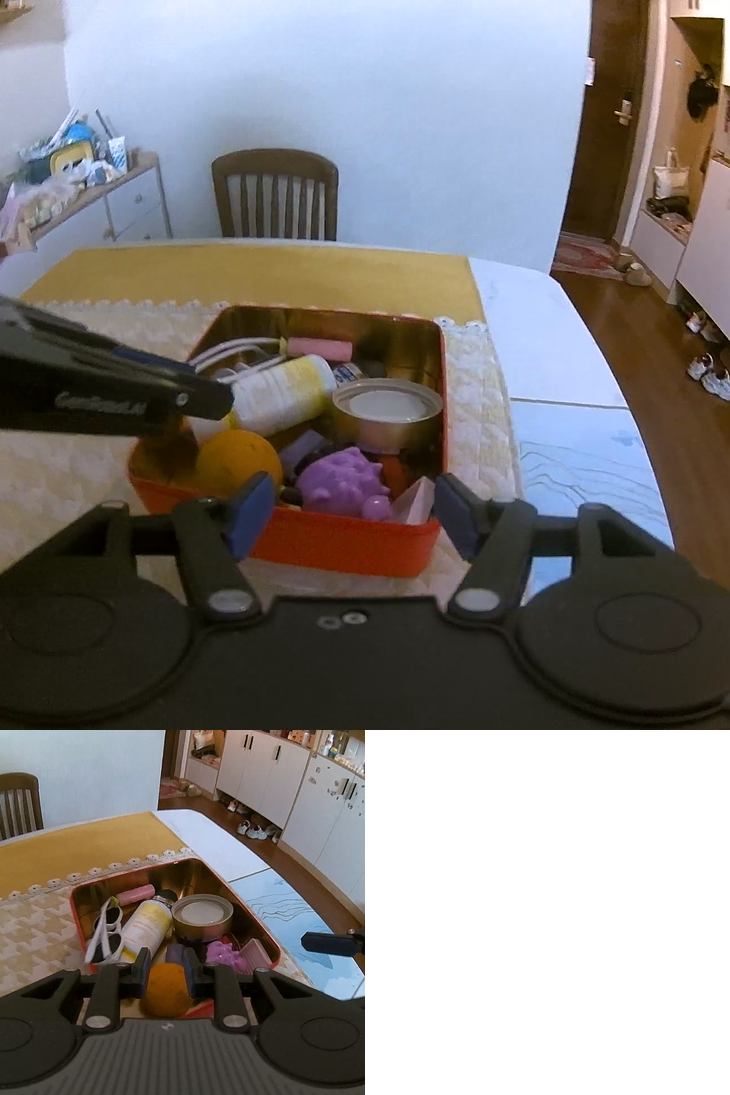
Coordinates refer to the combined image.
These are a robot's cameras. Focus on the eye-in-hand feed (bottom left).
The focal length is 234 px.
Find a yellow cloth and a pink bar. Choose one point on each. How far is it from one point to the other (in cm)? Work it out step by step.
Yellow cloth: at (45, 858), depth: about 38.5 cm
Pink bar: at (135, 894), depth: about 30.0 cm
Gap across the image: about 19.7 cm
Depth gap = 38.5 - 30.0 = 8.5 cm
Total distance = sqrt(gap across the image^2 + depth gap^2) = sqrt(19.7^2 + 8.5^2) = 21.5 cm
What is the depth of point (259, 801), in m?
2.007
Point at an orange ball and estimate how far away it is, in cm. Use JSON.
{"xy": [166, 989], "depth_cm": 19.4}
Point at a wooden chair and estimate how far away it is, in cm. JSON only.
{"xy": [1, 808], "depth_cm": 83.6}
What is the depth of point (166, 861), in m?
0.412
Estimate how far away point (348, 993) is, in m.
0.257
